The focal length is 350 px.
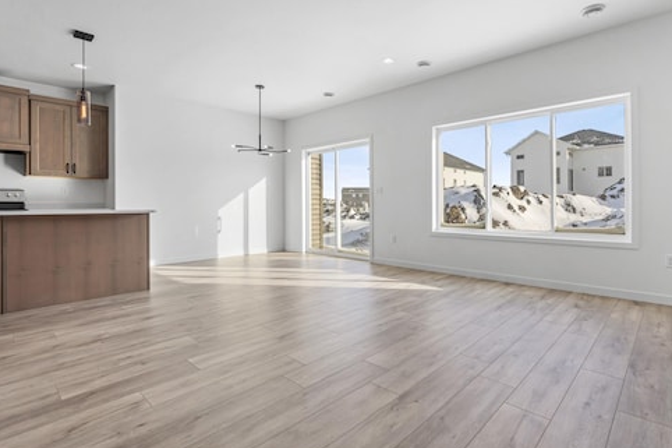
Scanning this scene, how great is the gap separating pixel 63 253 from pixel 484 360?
4.10m

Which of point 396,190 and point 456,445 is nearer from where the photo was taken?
point 456,445

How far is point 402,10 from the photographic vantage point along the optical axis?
126 inches

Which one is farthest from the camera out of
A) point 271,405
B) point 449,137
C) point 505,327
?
point 449,137

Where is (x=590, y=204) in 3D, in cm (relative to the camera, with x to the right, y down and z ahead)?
(286, -22, 371)

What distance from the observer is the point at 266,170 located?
7.48m

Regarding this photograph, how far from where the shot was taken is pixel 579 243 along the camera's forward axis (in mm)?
3685

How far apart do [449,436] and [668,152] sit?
345 cm

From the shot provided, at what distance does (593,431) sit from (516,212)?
3259 mm

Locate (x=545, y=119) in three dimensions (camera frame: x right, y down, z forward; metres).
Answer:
(2.52, -1.26, 3.96)

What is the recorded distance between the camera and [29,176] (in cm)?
544

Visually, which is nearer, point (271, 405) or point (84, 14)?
point (271, 405)

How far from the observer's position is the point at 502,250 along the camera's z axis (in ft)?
14.2

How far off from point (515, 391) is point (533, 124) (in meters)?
3.42

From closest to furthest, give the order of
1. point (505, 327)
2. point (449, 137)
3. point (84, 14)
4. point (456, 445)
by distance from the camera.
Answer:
point (456, 445), point (505, 327), point (84, 14), point (449, 137)

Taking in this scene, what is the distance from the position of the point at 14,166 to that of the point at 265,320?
4807mm

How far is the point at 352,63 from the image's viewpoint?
177 inches

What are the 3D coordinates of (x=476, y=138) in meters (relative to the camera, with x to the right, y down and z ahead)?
(1.96, -1.19, 4.69)

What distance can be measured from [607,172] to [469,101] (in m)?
1.86

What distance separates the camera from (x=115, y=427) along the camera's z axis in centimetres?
172

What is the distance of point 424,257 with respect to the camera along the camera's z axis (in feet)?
17.2

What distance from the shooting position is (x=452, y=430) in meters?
1.57
